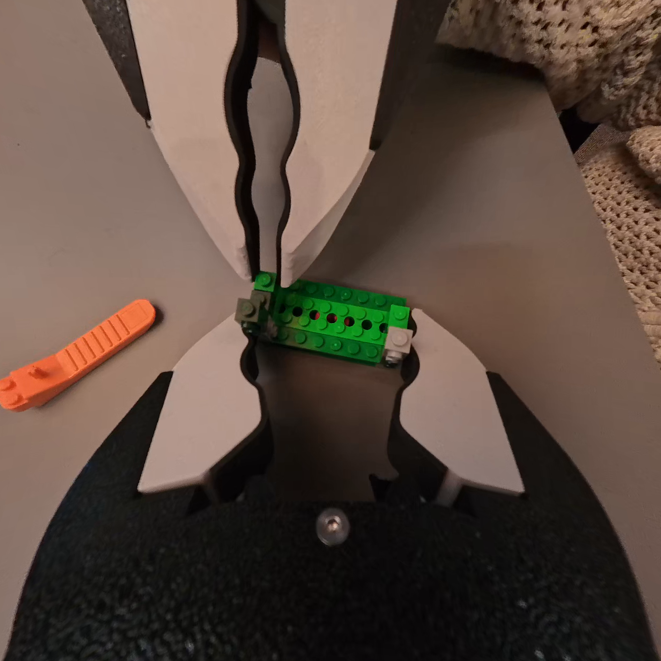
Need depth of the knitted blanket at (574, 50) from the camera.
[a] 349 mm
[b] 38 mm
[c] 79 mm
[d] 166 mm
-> [d]
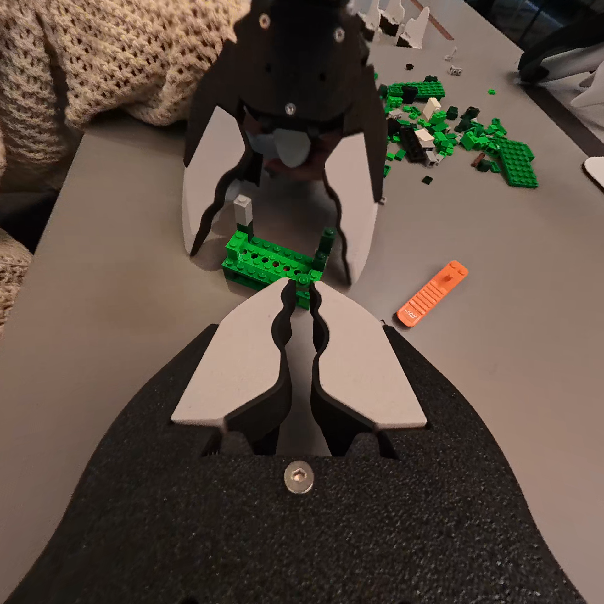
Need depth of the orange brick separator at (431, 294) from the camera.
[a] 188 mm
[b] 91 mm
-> [a]
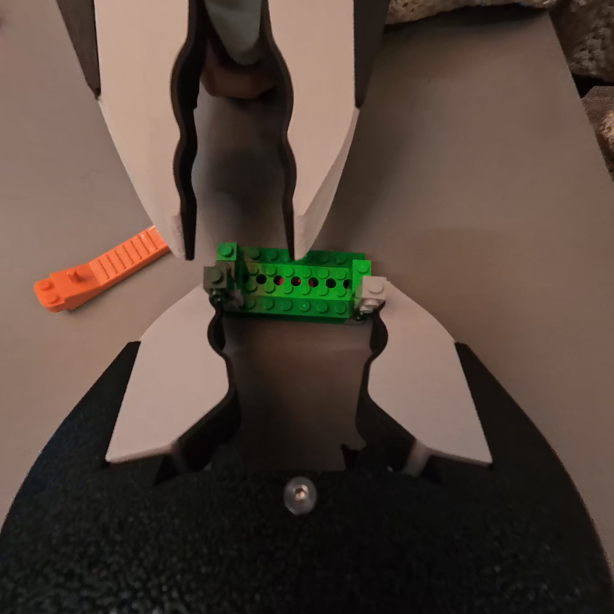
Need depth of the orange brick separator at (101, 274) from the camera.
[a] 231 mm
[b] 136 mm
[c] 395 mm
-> [b]
